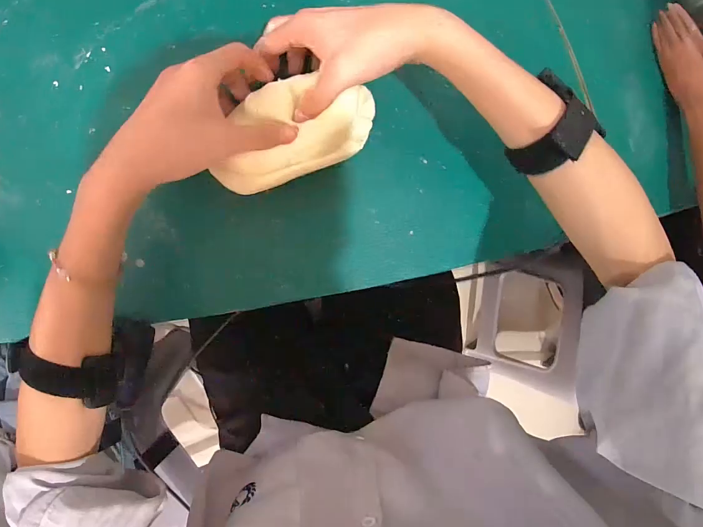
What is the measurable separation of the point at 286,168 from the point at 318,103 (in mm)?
49

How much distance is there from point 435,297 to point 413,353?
9.8 centimetres

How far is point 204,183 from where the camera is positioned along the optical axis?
284 millimetres

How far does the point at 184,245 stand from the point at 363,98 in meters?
0.179

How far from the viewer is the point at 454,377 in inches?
16.70

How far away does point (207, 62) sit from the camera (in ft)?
0.693

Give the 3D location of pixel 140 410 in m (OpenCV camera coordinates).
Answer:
(-0.366, 0.272, 0.577)

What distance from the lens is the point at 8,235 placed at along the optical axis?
25.5cm

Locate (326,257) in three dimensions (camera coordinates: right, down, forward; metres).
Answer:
(-0.020, -0.005, 0.311)

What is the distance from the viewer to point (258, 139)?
0.775 feet

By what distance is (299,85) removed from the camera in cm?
25.1

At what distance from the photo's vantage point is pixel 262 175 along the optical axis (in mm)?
247

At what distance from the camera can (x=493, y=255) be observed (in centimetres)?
34.5

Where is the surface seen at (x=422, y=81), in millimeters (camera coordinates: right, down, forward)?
(71, -163, 320)

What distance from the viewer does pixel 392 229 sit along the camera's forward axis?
1.055 ft
